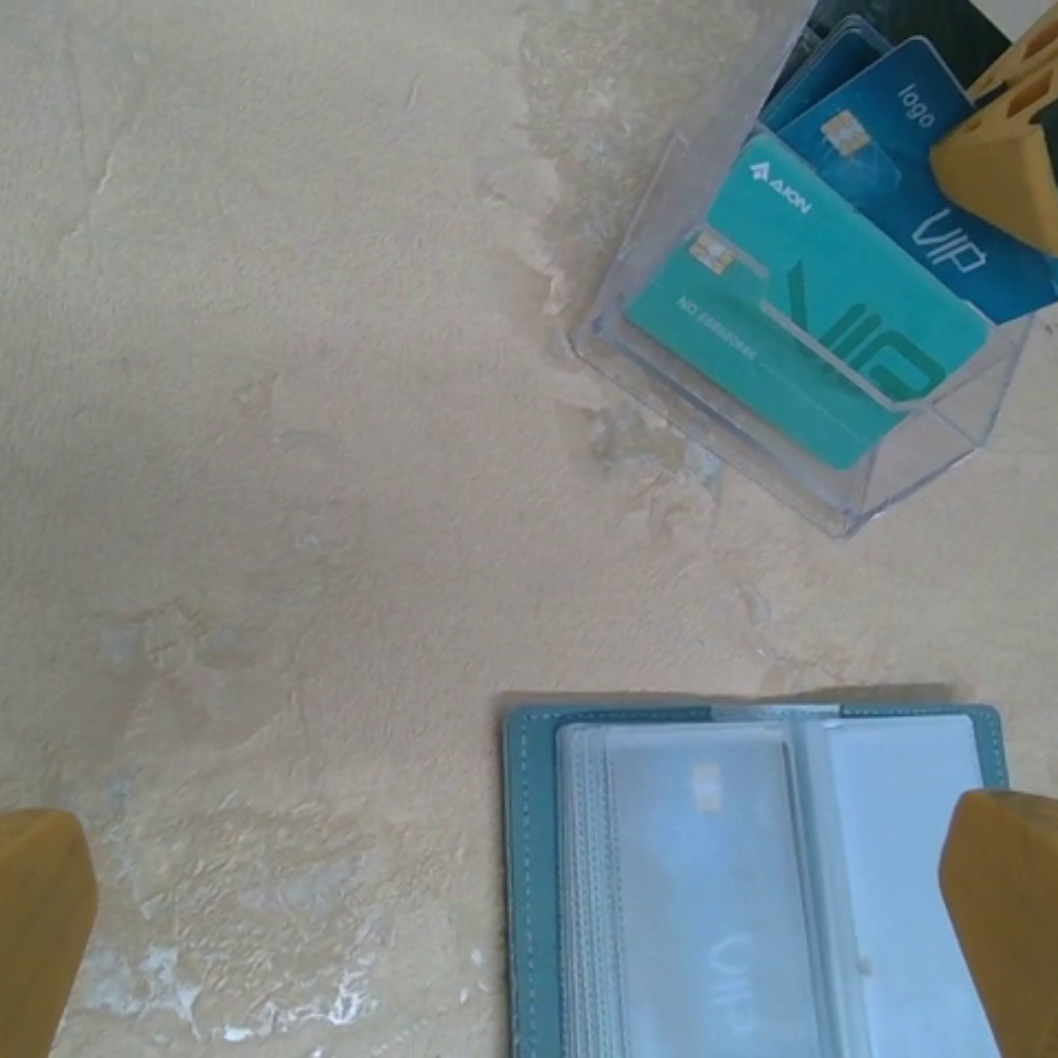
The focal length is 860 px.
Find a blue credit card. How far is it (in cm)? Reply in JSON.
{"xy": [869, 137], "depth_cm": 21.1}
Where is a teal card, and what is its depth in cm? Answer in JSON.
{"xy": [785, 263], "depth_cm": 21.4}
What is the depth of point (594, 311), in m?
0.242
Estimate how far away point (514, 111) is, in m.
0.248
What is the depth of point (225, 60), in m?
0.212
